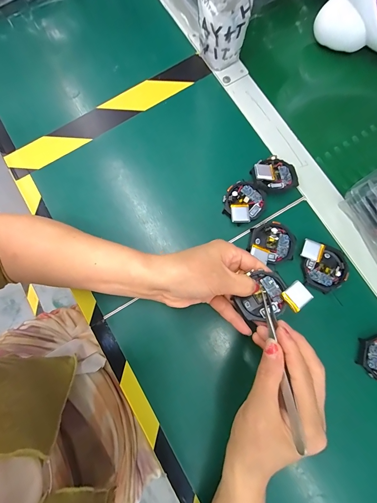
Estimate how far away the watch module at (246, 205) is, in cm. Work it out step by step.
Endpoints: (242, 180), (242, 224)
Physical size ≈ 5.2 cm
Size in the image = 224 − 180 = 44 px
Focal length ≈ 260 px
Depth = focal length × physical size / size in the image = 260 × 5.2 / 44 = 30.7 cm
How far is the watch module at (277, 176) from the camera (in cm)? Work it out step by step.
Endpoints: (250, 173), (296, 173)
Physical size ≈ 5.7 cm
Size in the image = 296 − 250 = 46 px
Depth = focal length × physical size / size in the image = 260 × 5.7 / 46 = 32.2 cm
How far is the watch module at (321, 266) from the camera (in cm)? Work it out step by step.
Endpoints: (324, 244), (324, 294)
Physical size ≈ 5.7 cm
Size in the image = 294 − 244 = 50 px
Depth = focal length × physical size / size in the image = 260 × 5.7 / 50 = 29.6 cm
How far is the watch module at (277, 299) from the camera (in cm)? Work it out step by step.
Endpoints: (234, 307), (300, 281)
Physical size ≈ 6.9 cm
Size in the image = √((300 − 234)² + (307 − 281)²) = 71 px
Depth = focal length × physical size / size in the image = 260 × 6.9 / 71 = 25.3 cm
